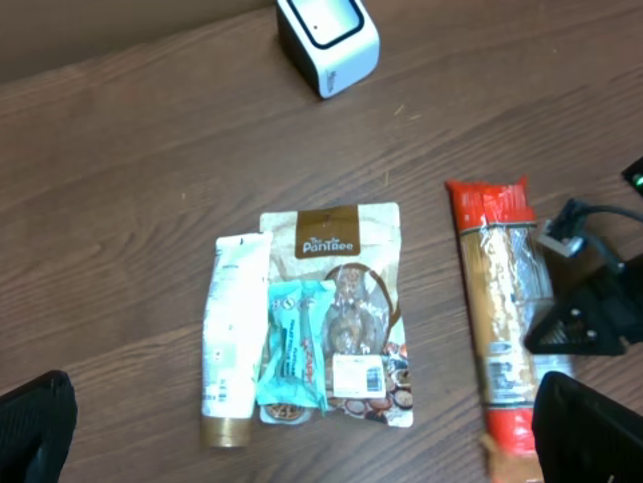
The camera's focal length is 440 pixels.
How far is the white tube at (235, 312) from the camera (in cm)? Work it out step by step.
True size ~ 21.2 cm
Endpoints: (230, 445), (239, 236)
Size in pixels = sqrt((239 - 230)**2 + (445 - 236)**2) = 209 px
Distance = focal length * true size / size in pixels = 440 * 21.2 / 209 = 44.6 cm
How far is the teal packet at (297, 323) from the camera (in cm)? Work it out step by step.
True size ~ 12.3 cm
Endpoints: (292, 405), (300, 280)
Size in pixels = sqrt((300 - 292)**2 + (405 - 280)**2) = 125 px
Distance = focal length * true size / size in pixels = 440 * 12.3 / 125 = 43.3 cm
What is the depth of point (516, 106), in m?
0.551
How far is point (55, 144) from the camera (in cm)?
54.2
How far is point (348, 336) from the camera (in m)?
0.435
